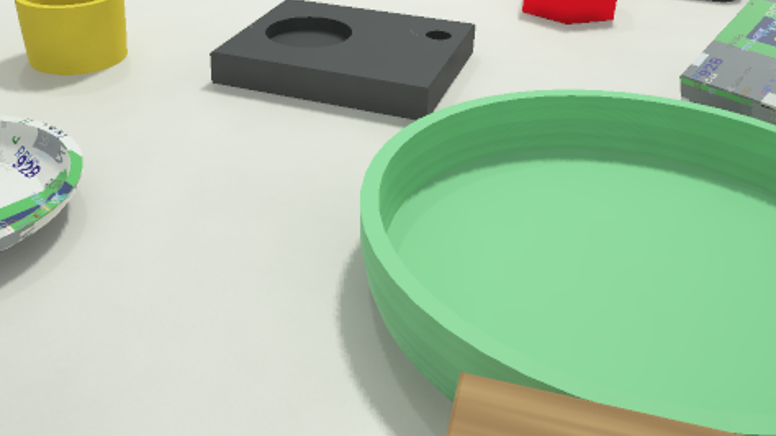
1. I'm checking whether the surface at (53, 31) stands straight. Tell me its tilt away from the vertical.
2°
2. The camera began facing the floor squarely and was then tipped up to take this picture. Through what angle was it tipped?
56°
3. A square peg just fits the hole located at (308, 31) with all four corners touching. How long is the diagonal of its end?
3.3 cm
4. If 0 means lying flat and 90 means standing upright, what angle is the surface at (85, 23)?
88°
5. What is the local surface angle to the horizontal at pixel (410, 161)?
86°
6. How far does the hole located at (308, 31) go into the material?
0.6 cm
